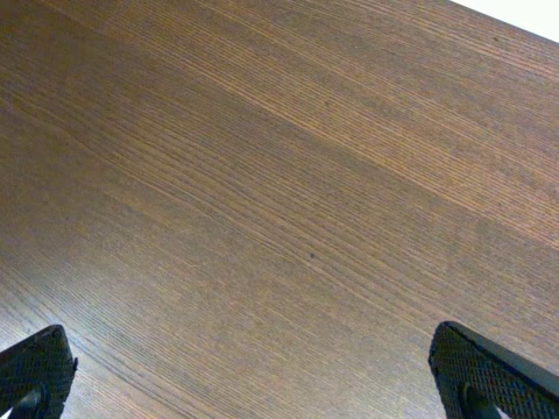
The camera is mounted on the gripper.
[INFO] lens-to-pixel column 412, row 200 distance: 31.5 cm
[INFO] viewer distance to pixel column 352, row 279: 31.4 cm
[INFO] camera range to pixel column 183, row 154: 33.2 cm
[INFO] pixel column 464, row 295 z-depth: 30.7 cm
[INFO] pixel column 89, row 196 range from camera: 33.7 cm
